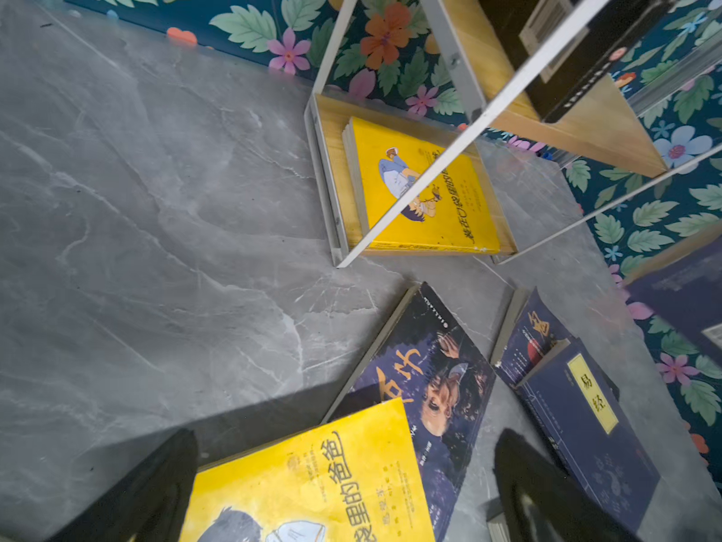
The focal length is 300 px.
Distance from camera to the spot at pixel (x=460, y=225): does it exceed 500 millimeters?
Nope
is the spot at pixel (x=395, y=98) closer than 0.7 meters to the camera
Yep
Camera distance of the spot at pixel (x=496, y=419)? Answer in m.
0.369 meters
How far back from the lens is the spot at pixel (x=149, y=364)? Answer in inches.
8.7 inches
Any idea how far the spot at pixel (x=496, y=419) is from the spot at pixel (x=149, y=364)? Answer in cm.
36.8 centimeters
